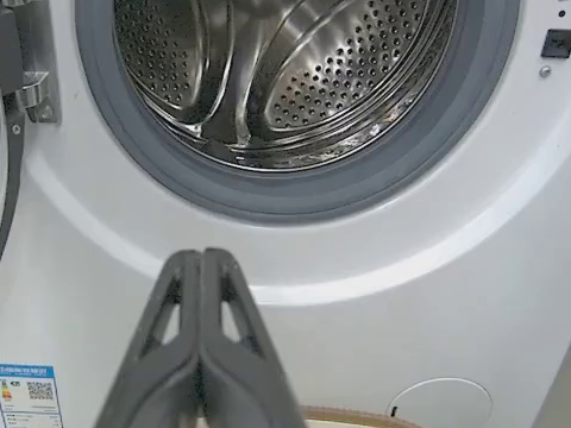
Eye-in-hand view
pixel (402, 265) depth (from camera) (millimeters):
557
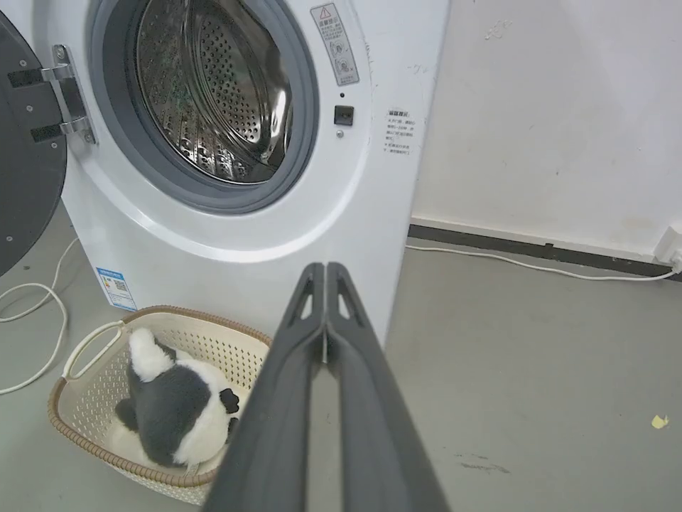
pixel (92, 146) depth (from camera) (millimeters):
523
